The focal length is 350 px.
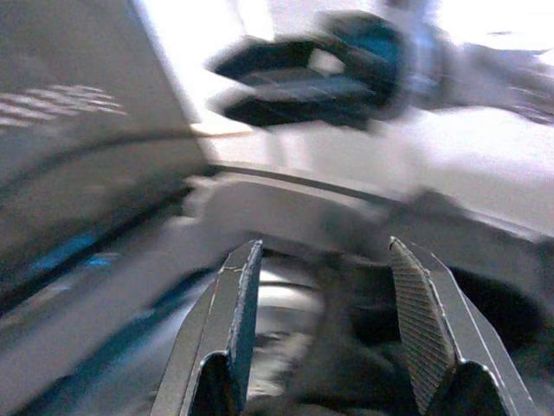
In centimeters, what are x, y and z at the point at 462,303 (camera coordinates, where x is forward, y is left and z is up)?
(7.5, -4.0, -2.1)

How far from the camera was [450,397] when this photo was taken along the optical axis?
7.2 cm

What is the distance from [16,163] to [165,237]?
155 millimetres

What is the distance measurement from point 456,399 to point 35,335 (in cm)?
35.9

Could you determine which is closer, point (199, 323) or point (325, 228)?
point (199, 323)

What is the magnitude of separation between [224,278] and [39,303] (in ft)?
1.06

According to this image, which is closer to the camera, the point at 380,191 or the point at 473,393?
the point at 473,393

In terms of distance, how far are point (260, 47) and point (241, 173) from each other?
246 mm

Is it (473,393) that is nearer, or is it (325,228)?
(473,393)

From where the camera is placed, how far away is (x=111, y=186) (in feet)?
1.26

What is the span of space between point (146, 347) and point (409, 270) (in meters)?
0.42

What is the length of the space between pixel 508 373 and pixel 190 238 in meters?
0.38

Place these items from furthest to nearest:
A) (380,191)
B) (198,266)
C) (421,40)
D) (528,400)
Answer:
(198,266) > (380,191) > (421,40) > (528,400)

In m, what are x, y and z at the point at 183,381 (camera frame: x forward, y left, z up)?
(0.063, 0.017, -0.032)

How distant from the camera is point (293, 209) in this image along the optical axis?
0.40 meters

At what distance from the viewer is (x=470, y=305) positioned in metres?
0.07

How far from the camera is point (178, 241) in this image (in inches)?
16.02

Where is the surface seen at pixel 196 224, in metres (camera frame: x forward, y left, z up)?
(0.418, 0.096, -0.021)

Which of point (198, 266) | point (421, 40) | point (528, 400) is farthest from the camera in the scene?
point (198, 266)

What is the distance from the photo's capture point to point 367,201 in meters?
0.33

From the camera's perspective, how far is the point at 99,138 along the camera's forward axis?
0.37 m

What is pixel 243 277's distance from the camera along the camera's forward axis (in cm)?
8.5

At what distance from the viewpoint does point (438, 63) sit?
20.8 cm
